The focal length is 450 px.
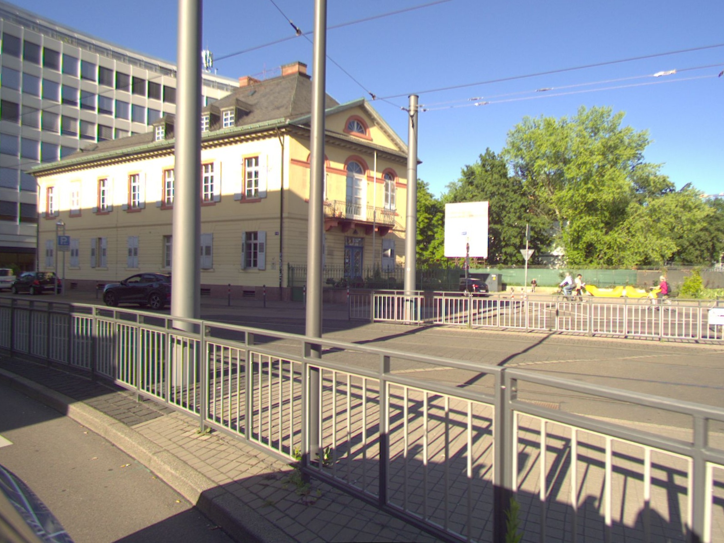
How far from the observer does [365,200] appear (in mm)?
27455

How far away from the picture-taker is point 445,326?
13607mm

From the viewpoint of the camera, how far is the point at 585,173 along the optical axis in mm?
47483

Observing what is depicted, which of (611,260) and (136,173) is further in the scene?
(611,260)

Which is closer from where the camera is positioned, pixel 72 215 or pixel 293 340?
pixel 293 340

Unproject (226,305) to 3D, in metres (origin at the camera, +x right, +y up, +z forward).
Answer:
(-6.96, -1.68, 23.64)

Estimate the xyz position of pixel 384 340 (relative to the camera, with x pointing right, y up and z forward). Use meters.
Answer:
(0.55, -1.55, 10.52)

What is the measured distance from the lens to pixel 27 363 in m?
7.23

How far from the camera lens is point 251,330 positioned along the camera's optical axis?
39.8ft

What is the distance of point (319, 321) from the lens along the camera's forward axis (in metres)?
15.9

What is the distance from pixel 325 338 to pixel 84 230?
3004 cm

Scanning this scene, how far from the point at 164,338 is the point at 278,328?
320cm

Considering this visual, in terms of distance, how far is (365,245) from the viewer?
27428 mm

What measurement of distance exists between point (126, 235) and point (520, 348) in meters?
29.0

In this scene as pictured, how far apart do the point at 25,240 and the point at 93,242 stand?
21.0 meters

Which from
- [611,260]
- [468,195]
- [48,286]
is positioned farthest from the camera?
[468,195]

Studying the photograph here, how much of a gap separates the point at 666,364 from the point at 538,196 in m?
52.5

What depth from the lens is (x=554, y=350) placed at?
29.6 feet

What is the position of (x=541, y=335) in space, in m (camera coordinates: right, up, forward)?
(4.55, -1.57, 11.25)

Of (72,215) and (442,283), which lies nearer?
(442,283)

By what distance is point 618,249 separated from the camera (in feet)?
171

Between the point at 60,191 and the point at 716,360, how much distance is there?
4072cm

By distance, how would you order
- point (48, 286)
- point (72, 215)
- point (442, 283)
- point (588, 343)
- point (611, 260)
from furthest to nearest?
point (611, 260) → point (72, 215) → point (48, 286) → point (442, 283) → point (588, 343)
